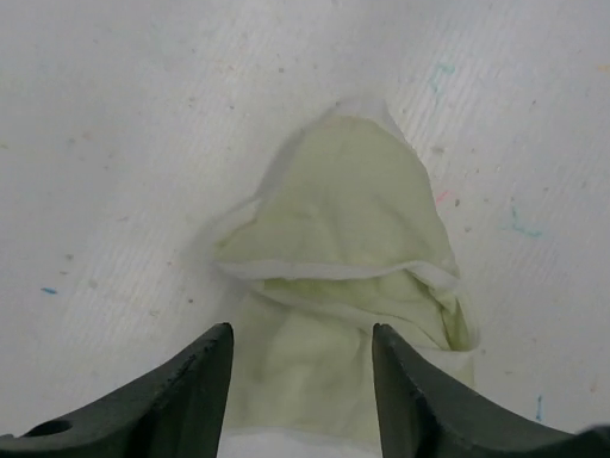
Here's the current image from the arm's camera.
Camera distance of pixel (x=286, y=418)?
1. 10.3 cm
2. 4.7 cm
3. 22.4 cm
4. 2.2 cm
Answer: 3
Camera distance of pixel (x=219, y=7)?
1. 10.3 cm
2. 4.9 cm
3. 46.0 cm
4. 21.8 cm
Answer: 4
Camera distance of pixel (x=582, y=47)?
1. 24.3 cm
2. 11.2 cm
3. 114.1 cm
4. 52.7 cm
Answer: 1
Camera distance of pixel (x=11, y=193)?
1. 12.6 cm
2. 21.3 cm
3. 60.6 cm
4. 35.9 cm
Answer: 2
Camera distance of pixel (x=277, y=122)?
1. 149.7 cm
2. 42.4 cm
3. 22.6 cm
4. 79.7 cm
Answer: 3
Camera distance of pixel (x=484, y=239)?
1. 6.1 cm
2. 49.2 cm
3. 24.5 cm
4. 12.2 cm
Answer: 3
